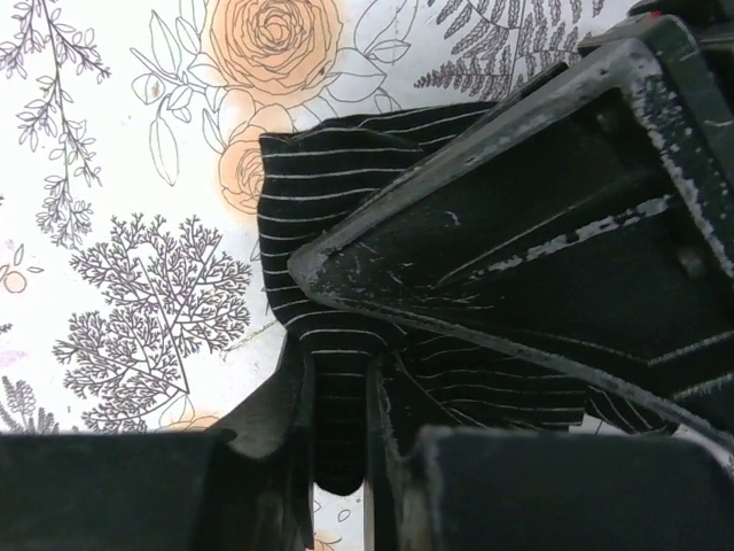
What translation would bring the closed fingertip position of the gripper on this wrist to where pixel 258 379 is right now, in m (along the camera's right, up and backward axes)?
(-0.030, -0.016, -0.022)

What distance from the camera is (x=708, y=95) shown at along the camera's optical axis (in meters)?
0.071

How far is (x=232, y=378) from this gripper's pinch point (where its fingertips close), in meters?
0.047

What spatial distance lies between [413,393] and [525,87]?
0.277ft

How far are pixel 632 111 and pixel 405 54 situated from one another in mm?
90

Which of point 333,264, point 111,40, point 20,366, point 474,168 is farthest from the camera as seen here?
point 20,366

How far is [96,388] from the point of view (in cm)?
16.9

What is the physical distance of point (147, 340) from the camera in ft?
0.543

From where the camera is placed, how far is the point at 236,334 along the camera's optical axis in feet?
0.547

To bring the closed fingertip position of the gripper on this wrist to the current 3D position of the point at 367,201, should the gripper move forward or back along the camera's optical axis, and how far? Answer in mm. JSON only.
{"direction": "back", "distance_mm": 30}

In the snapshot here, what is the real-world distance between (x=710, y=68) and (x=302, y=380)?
87 mm

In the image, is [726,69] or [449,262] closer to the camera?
[726,69]

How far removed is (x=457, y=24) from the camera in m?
0.149

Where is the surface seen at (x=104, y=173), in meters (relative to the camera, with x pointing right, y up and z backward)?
(-0.083, 0.032, -0.153)

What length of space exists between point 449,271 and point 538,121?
0.118ft

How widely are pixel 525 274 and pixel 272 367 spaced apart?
0.099 meters

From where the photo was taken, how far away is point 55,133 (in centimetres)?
15.0

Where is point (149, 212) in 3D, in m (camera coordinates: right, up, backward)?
(-0.070, 0.020, -0.156)

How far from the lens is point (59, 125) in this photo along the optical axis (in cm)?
14.9

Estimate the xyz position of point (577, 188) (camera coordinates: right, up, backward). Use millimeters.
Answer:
(38, 16, -91)

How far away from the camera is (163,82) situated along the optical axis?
14.8 centimetres

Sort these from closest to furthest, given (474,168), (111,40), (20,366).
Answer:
(474,168) < (111,40) < (20,366)

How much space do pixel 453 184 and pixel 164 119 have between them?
0.100 metres

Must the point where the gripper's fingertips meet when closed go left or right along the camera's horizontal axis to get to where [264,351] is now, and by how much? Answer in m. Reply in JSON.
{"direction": "left", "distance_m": 0.028}

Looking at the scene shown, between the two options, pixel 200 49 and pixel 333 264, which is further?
pixel 200 49

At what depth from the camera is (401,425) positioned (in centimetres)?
7.8

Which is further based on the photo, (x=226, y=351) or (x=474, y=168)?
(x=226, y=351)
